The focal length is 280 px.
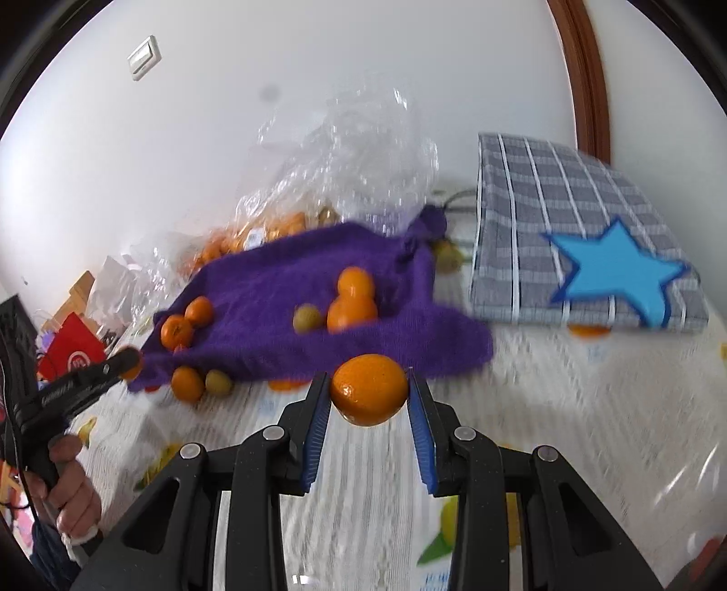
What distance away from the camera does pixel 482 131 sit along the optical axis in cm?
39.7

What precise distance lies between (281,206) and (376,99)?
271 mm

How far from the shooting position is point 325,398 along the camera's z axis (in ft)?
0.331

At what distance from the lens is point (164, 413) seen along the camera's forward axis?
21.7 centimetres

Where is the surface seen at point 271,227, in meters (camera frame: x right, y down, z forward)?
(-0.162, -0.135, 0.433)

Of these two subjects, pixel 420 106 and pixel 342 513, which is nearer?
pixel 342 513

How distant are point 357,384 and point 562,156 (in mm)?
401

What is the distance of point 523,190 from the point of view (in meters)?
0.271

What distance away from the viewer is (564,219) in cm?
23.5

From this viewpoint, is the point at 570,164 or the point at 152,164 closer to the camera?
the point at 570,164

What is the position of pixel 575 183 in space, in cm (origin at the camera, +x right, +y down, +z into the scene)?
(25.5, -15.5, 24.9)

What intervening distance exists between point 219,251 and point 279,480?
538 mm

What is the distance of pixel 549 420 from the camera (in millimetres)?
131

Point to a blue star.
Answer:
(617, 267)

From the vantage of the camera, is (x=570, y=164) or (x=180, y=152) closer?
(x=570, y=164)

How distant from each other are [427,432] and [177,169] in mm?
674

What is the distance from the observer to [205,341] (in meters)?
0.286

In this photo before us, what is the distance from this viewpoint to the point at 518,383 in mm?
156
